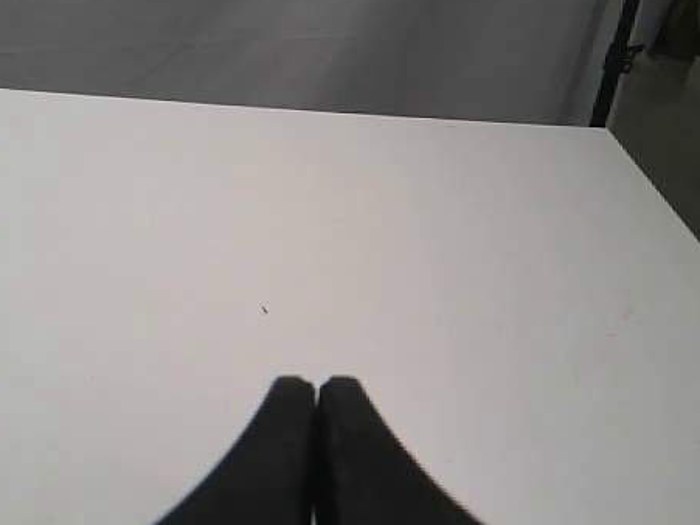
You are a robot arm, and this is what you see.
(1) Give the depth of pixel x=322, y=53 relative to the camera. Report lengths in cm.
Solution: 118.3
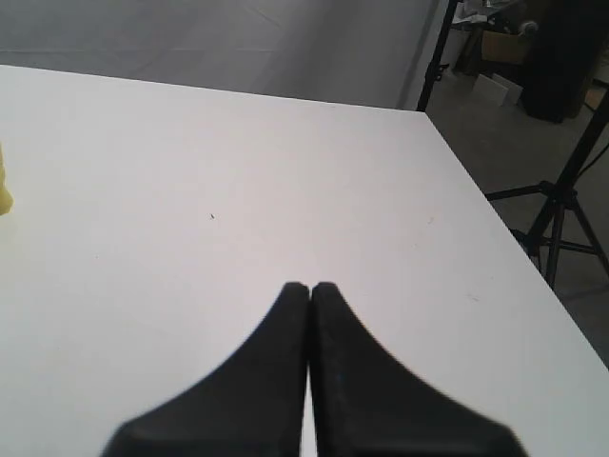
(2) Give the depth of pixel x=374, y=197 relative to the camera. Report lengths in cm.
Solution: 50.1
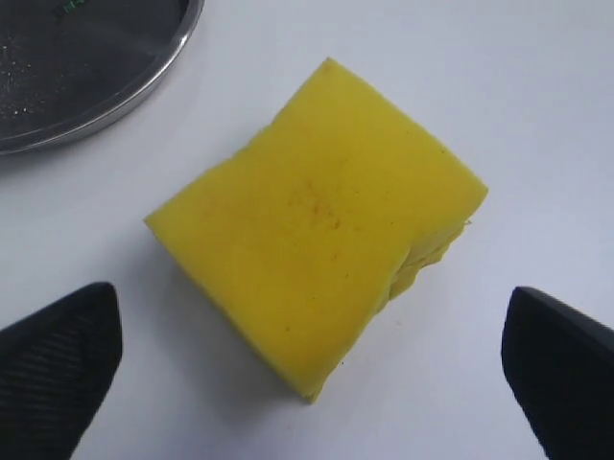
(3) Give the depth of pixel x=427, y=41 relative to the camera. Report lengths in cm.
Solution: 31.4
